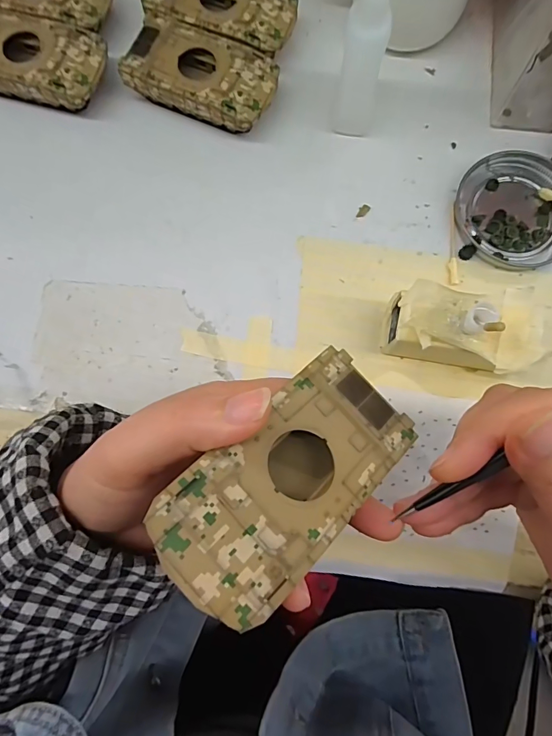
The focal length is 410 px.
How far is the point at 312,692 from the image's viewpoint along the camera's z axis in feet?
0.949

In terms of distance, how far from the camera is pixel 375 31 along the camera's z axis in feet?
0.752

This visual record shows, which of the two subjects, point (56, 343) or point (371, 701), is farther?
point (371, 701)

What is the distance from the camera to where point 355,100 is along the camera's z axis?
0.260m

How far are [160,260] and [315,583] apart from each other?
0.436m

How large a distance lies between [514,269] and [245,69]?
0.705 ft

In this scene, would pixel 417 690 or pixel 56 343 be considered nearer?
pixel 56 343

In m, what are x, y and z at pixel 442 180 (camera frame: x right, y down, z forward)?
(0.112, -0.125, 0.275)

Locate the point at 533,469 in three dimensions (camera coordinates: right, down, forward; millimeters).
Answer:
(84, 33, 130)

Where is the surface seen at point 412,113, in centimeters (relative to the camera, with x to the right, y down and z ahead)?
(9.5, -17.6, 28.8)

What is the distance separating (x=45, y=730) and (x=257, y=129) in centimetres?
35.6

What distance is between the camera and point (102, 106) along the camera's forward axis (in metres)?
0.295

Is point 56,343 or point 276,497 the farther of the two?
point 56,343

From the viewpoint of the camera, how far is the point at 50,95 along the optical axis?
27.8 centimetres

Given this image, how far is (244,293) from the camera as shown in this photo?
26.5cm

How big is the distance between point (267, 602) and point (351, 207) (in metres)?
0.238

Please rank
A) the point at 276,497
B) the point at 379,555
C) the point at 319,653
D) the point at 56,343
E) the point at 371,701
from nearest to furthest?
1. the point at 276,497
2. the point at 379,555
3. the point at 56,343
4. the point at 371,701
5. the point at 319,653

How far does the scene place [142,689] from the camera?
266mm

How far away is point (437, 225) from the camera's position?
0.884 feet

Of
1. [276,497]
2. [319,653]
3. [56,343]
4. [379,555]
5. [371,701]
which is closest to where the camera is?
[276,497]

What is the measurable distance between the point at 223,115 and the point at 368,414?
222mm

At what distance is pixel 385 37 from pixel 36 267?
0.249m

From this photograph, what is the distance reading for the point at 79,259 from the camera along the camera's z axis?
0.272 m
